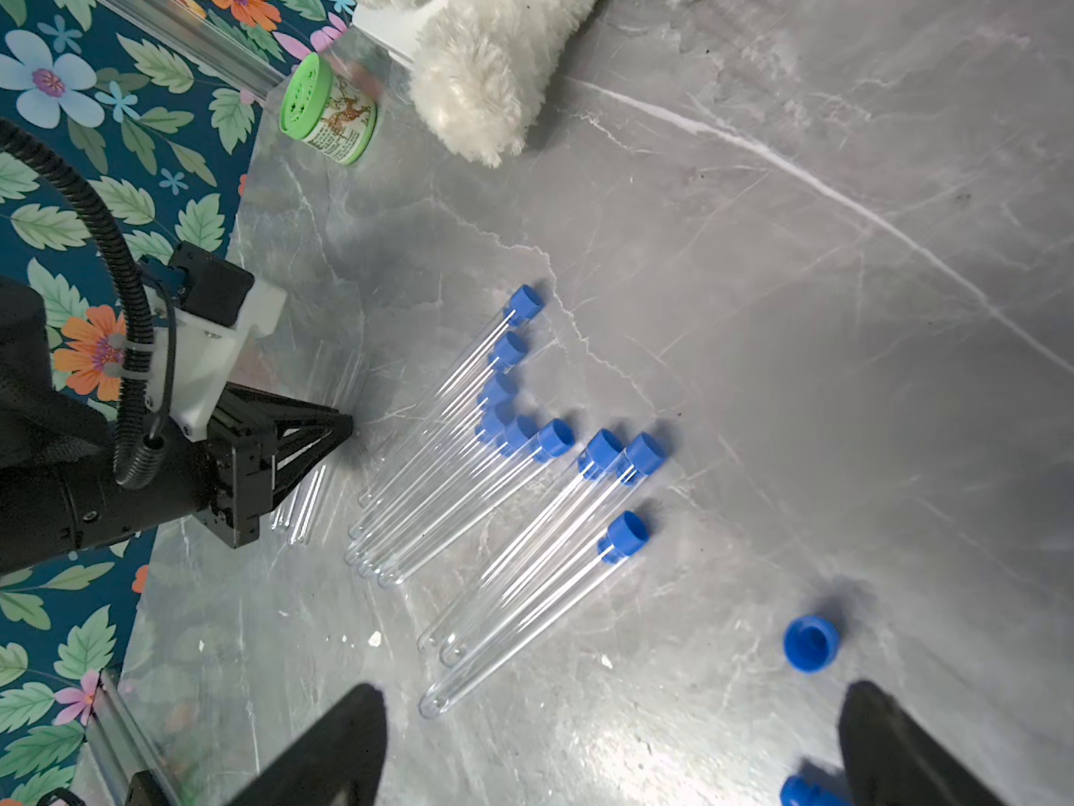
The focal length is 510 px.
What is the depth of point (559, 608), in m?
0.23
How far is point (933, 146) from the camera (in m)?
0.18
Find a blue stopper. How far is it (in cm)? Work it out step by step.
Position in the image: (624, 533)
Opposite edges: (601, 560), (643, 518)
Size in pixels = √((643 - 601)² + (560 - 518)²) = 59 px
True size ≈ 2.4 cm
Distance from the camera = focal length × true size / size in pixels = 510 × 2.4 / 59 = 20.7 cm
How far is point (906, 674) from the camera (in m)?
0.15
